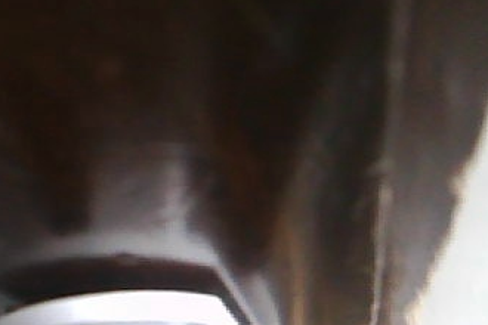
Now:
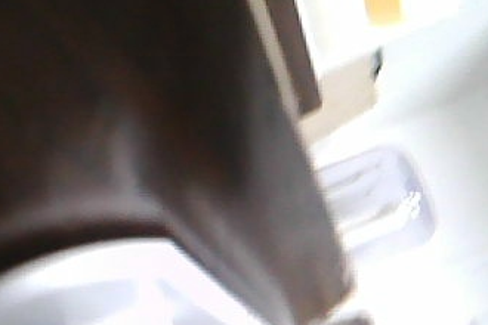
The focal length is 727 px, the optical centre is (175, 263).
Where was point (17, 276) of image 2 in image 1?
moved
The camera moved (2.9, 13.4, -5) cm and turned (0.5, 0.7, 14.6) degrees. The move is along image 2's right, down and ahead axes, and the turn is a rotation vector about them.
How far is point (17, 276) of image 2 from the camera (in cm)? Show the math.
Match in image 1: it moved, so can't triangulate
Estimated depth: about 8.5 cm
